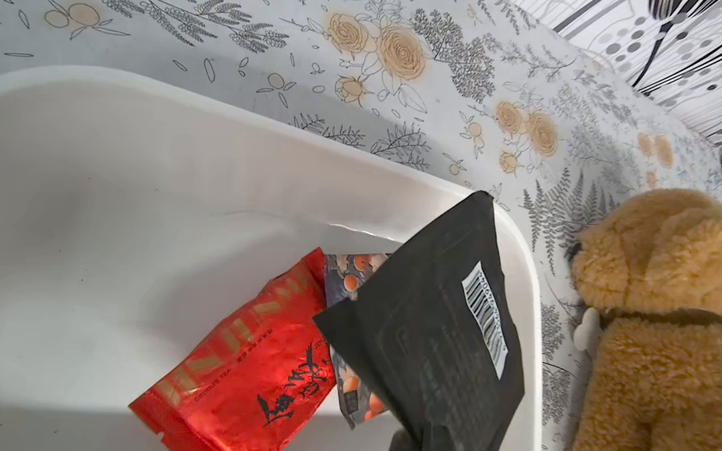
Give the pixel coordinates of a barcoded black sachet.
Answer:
[431,332]

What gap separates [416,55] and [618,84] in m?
0.290

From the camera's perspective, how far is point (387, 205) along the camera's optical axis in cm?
21.1

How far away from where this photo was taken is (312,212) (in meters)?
0.224

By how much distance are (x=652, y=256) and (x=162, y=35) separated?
33.4 cm

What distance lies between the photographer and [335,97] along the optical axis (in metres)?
0.255

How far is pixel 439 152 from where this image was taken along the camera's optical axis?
28.1 centimetres

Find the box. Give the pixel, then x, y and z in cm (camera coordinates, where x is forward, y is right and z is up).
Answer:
(39,130), at (14.9, -10.8, 3.0)

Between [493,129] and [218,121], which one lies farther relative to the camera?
[493,129]

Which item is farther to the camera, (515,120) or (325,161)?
(515,120)

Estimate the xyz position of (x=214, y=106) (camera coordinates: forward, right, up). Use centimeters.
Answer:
(15.7, -5.5, 4.3)

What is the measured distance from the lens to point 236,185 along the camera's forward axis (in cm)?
20.2

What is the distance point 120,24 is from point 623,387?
0.372 m

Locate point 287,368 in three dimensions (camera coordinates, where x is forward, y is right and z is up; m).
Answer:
(0.182, -0.032, -0.061)

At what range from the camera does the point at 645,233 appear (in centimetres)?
26.5

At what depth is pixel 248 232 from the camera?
0.704ft

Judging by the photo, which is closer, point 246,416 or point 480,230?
point 480,230

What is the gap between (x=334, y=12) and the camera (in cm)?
26.8

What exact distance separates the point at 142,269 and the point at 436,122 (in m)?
0.204
